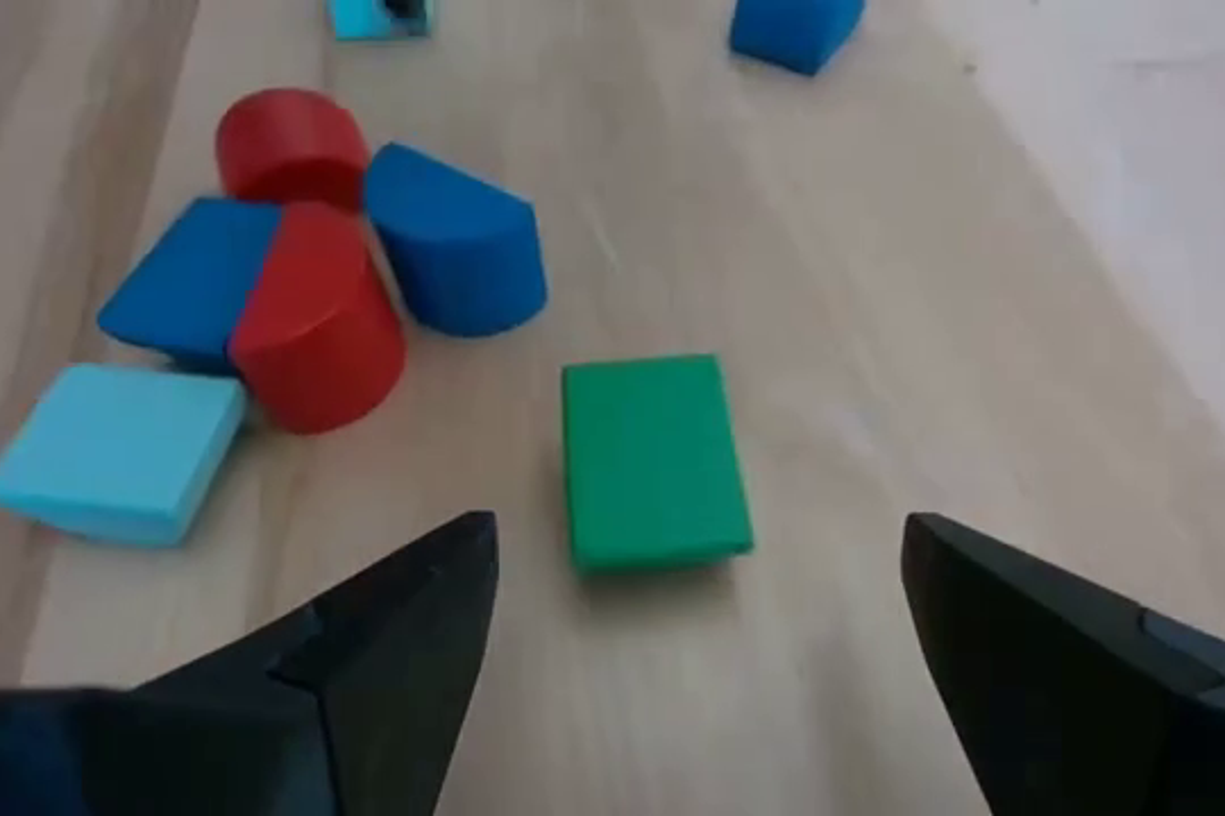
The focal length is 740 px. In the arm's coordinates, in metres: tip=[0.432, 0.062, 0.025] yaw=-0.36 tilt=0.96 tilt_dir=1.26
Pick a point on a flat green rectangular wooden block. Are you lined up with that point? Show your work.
Flat green rectangular wooden block: at (654, 461)
Going straight down, the gripper lands at: (697, 562)
Offset right in the image ≈ -0.006 m
Offset up in the image ≈ 0.017 m
Image right, in the arm's axes = (cos(yaw), sin(yaw)) = (cos(-0.36), sin(-0.36)) = (0.936, -0.352)
Image up, in the arm's axes = (-sin(yaw), cos(yaw)) = (0.352, 0.936)
Move = offset right * image right + offset up * image up = -0.006 * (0.936, -0.352) + 0.017 * (0.352, 0.936) = (0.000, 0.018) m
New position = tip + move = (0.432, 0.062) + (0.000, 0.018) = (0.432, 0.080) m
Distance to move = sqrt(0.000^2 + 0.018^2) = 0.018 m
Lined up (within 0.02 m)? 0.018 < 0.02, so yes
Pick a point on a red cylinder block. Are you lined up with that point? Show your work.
Red cylinder block: at (318, 318)
Going straight down, the gripper lands at: (697, 562)
Offset right in the image ≈ -0.067 m
Offset up in the image ≈ 0.043 m
Image right, in the arm's axes = (cos(yaw), sin(yaw)) = (cos(-0.36), sin(-0.36)) = (0.936, -0.352)
Image up, in the arm's axes = (-sin(yaw), cos(yaw)) = (0.352, 0.936)
Move = offset right * image right + offset up * image up = -0.067 * (0.936, -0.352) + 0.043 * (0.352, 0.936) = (-0.048, 0.064) m
New position = tip + move = (0.432, 0.062) + (-0.048, 0.064) = (0.384, 0.126) m
Distance to move = sqrt((-0.048)^2 + 0.064^2) = 0.080 m
Lined up (within 0.02 m)? 0.080 >= 0.02, so no
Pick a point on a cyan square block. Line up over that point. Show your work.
Cyan square block: at (121, 454)
Going straight down, the gripper lands at: (697, 562)
Offset right in the image ≈ -0.102 m
Offset up in the image ≈ 0.020 m
Image right, in the arm's axes = (cos(yaw), sin(yaw)) = (cos(-0.36), sin(-0.36)) = (0.936, -0.352)
Image up, in the arm's axes = (-sin(yaw), cos(yaw)) = (0.352, 0.936)
Move = offset right * image right + offset up * image up = -0.102 * (0.936, -0.352) + 0.020 * (0.352, 0.936) = (-0.088, 0.055) m
New position = tip + move = (0.432, 0.062) + (-0.088, 0.055) = (0.344, 0.117) m
Distance to move = sqrt((-0.088)^2 + 0.055^2) = 0.104 m
Lined up to begin with (within 0.02 m)? 0.104 >= 0.02, so no
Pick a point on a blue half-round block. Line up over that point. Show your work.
Blue half-round block: at (457, 239)
Going straight down, the gripper lands at: (697, 562)
Offset right in the image ≈ -0.043 m
Offset up in the image ≈ 0.061 m
Image right, in the arm's axes = (cos(yaw), sin(yaw)) = (cos(-0.36), sin(-0.36)) = (0.936, -0.352)
Image up, in the arm's axes = (-sin(yaw), cos(yaw)) = (0.352, 0.936)
Move = offset right * image right + offset up * image up = -0.043 * (0.936, -0.352) + 0.061 * (0.352, 0.936) = (-0.019, 0.072) m
New position = tip + move = (0.432, 0.062) + (-0.019, 0.072) = (0.413, 0.134) m
Distance to move = sqrt((-0.019)^2 + 0.072^2) = 0.074 m
Lined up to begin with (within 0.02 m)? 0.074 >= 0.02, so no
